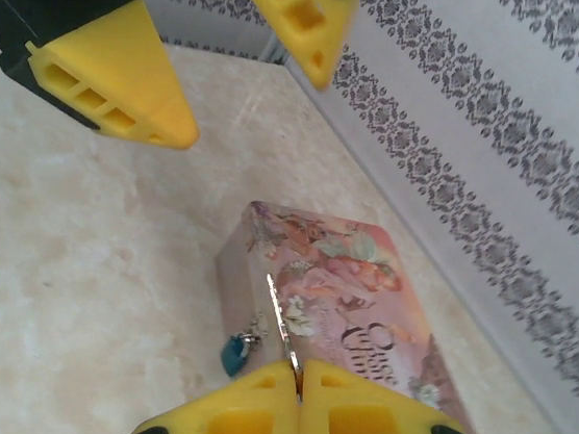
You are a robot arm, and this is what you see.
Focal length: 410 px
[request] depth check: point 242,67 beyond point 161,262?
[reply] yes
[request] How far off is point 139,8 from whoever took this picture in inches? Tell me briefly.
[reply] Roughly 6.5 in.
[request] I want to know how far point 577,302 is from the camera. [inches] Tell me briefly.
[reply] Estimated at 21.1 in.
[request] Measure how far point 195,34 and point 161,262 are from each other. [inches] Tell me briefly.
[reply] Roughly 20.4 in.
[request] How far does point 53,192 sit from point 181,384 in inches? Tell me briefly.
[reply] About 8.3 in apart.
